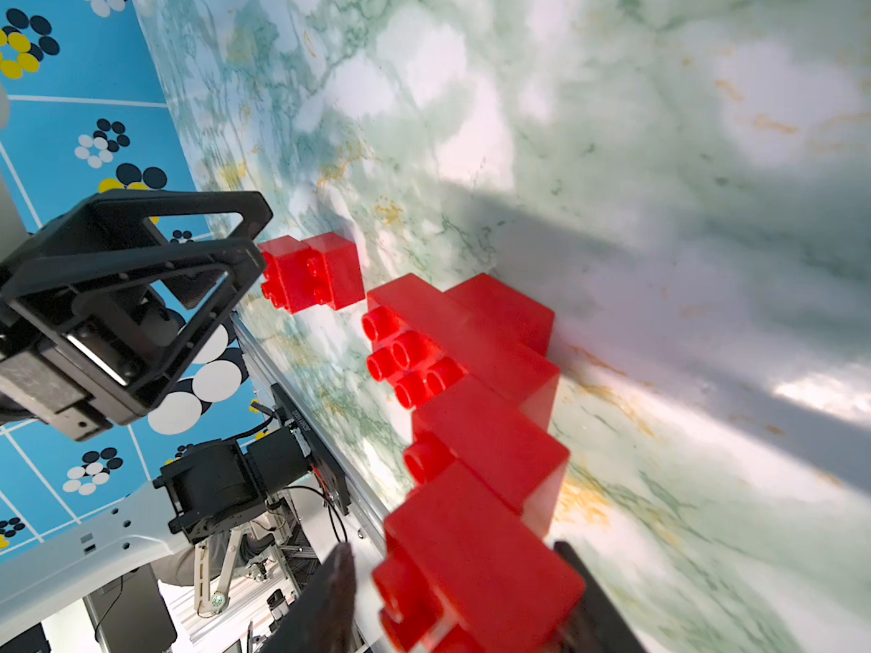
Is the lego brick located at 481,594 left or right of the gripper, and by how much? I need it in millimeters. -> 6 to the right
